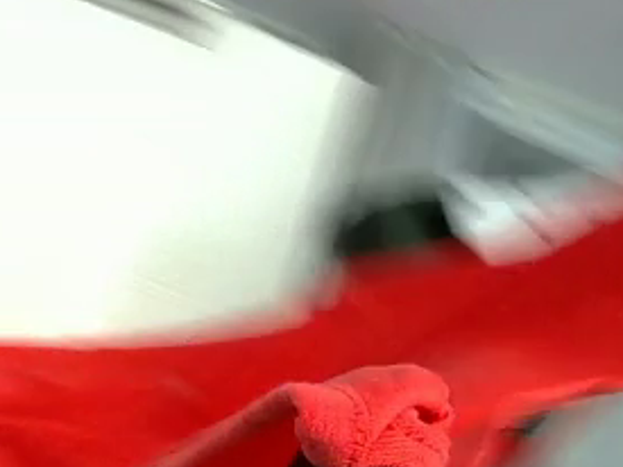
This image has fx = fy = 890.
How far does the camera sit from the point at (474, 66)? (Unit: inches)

Maybe 30.0in.

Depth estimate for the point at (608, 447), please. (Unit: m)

0.592m from the camera.

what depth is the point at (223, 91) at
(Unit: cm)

Roughly 67.5cm.

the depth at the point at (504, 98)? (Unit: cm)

Roughly 75.5cm.

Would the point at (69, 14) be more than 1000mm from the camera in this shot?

no

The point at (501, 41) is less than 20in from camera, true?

no

